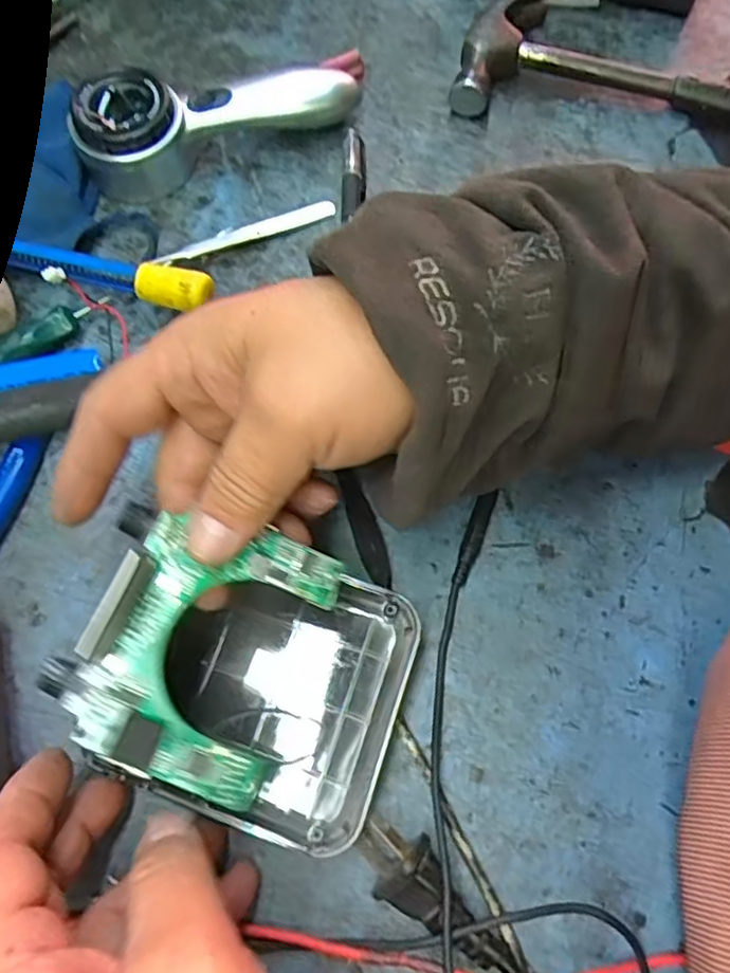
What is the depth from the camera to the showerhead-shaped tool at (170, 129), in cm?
38.2
